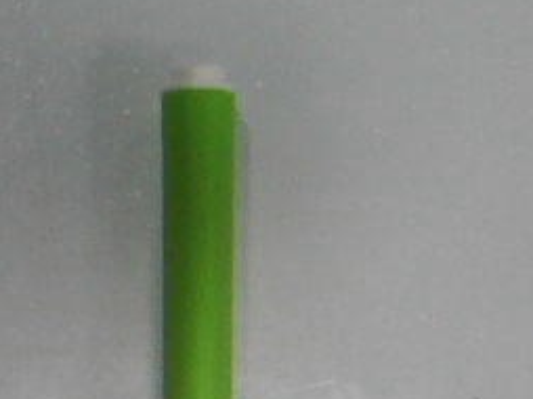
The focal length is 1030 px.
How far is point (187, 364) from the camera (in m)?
0.218
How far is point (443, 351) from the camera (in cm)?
23.3
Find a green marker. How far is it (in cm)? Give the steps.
Position in the image: (198, 103)
Edge pixels: (164, 381), (231, 381)
Size in pixels = 231 − 164 = 67 px
Real size ≈ 1.4 cm
Distance = focal length × real size / size in pixels = 1030 × 1.4 / 67 = 21.5 cm
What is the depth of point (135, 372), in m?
0.230
